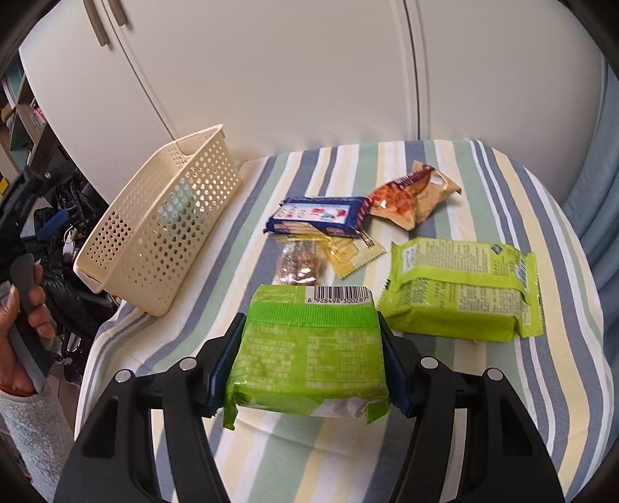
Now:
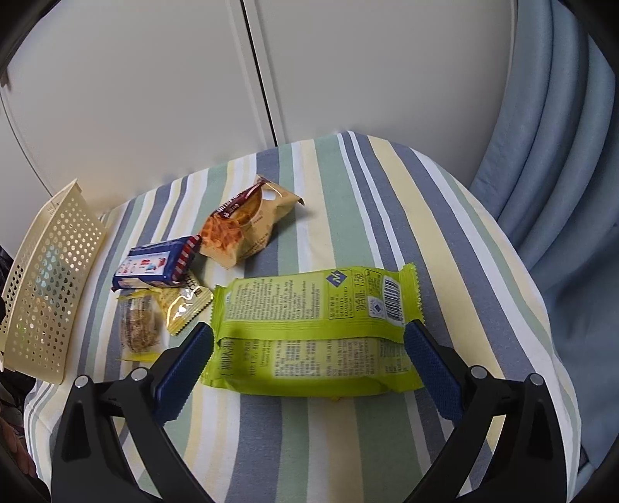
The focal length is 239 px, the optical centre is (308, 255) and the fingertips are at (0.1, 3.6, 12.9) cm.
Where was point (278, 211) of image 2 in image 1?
[443, 194]
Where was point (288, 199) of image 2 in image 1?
[451, 187]
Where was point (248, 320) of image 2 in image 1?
[438, 267]
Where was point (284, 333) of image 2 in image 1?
[466, 279]
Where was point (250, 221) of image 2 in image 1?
[416, 197]
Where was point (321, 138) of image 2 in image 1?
[457, 142]
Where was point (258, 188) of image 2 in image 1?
[428, 172]
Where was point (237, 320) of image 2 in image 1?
[430, 266]
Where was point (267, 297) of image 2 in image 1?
[451, 253]
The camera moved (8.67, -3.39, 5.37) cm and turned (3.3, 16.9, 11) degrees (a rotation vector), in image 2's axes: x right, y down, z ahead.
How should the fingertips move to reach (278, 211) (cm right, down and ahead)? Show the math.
Match in image 1: (443, 194)
Lens distortion: too large to triangulate
Depth by eye ≈ 20.5 cm
Right of the camera = (x − centre x) × depth ÷ focal length = (278 − 308) × 20.5 ÷ 239 = -2.6 cm
Down from the camera = (y − centre y) × depth ÷ focal length = (211 − 255) × 20.5 ÷ 239 = -3.8 cm
Offset = (right, down, depth) − fingertips = (-2.6, -3.8, 20.5) − (0.1, 3.6, 12.9) = (-2.7, -7.4, 7.6) cm
Would the fingertips close on that exact spot? no
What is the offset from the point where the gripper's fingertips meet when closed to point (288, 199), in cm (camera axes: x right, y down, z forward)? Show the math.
Match in image 1: (451, 187)
Lens distortion: too large to triangulate
Depth by eye ≈ 20.0 cm
Right of the camera ≈ -1.8 cm
Down from the camera ≈ -4.8 cm
Offset = (right, down, depth) − fingertips = (-1.8, -4.8, 20.0) − (0.1, 3.6, 12.9) = (-1.9, -8.4, 7.1) cm
Would the fingertips close on that exact spot? no
